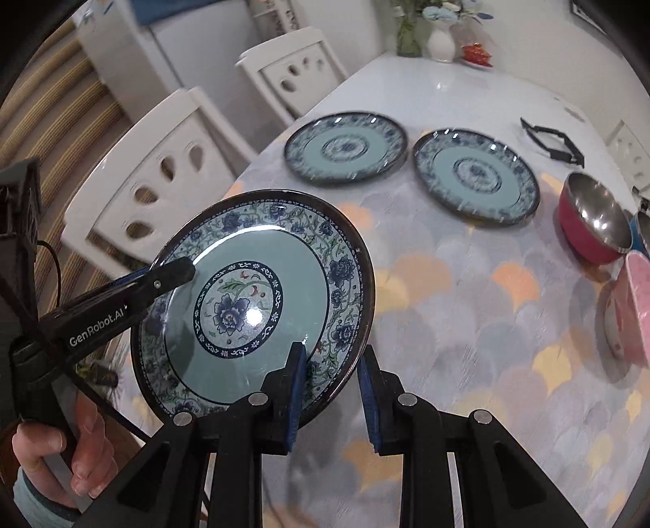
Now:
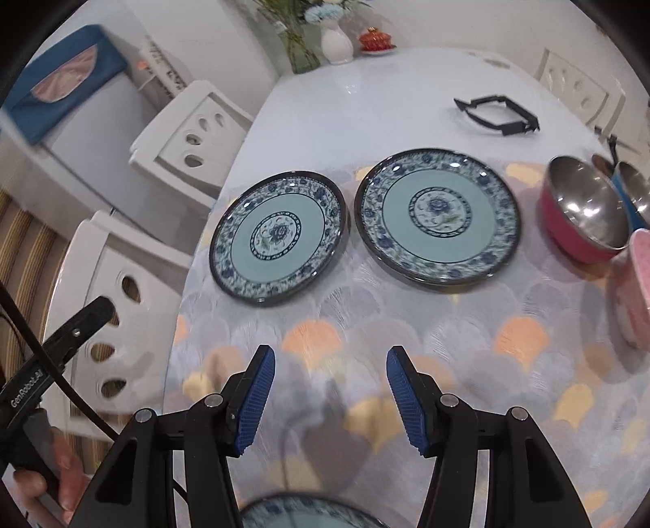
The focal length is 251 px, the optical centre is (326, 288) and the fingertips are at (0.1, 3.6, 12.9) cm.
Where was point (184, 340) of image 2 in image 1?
[234, 198]
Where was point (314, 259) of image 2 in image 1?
[370, 169]
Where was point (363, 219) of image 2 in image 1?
[417, 157]
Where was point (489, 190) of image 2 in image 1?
[521, 177]
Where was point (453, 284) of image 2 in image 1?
[471, 217]
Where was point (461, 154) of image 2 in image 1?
[507, 147]
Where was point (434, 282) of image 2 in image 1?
[457, 210]
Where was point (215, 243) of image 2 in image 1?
[292, 140]
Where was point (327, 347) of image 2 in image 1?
[360, 224]
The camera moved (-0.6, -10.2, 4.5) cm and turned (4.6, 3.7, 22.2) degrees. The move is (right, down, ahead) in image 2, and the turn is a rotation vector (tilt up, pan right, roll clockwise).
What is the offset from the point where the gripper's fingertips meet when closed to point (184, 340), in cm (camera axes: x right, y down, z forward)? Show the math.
In image 1: (234, 198)
Lens distortion: too large to triangulate
Depth by eye ≈ 26.6 cm
Right of the camera ≈ -17.4 cm
Down from the camera ≈ 6.4 cm
Offset = (right, down, depth) - fingertips = (-17.4, 6.4, 26.6) - (0.1, 3.6, 12.9) = (-17.5, 2.8, 13.7) cm
If I closed now, would that point be between the fingertips? no
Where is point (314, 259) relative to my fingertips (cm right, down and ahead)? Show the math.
In image 1: (370, 169)
Lens distortion: too large to triangulate
Depth by eye ≈ 24.9 cm
Right of the camera = (x - centre x) · depth / focal length = (314 - 326) · 24.9 / 251 = -1.2 cm
Down from the camera = (y - centre y) · depth / focal length = (259 - 288) · 24.9 / 251 = -2.9 cm
Offset = (right, down, depth) - fingertips = (-1.2, -2.9, 24.9) - (0.1, 3.6, 12.9) = (-1.3, -6.5, 12.0) cm
If I closed now, would that point be between the fingertips? no
